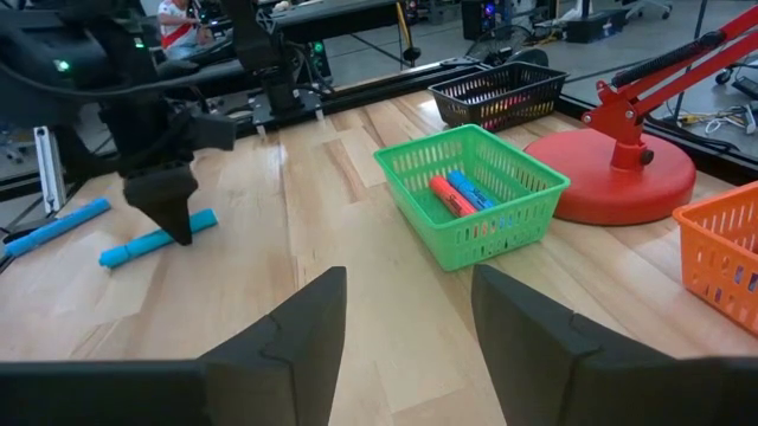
Euclidean distance to the orange bin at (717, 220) from fingertips = 24.9 centimeters.
range to the light-blue plastic marker at (151, 241) from gripper tips = 40.0 centimeters.
the blue marker at (469, 191) approach depth from the fingertips = 25.7 centimeters.
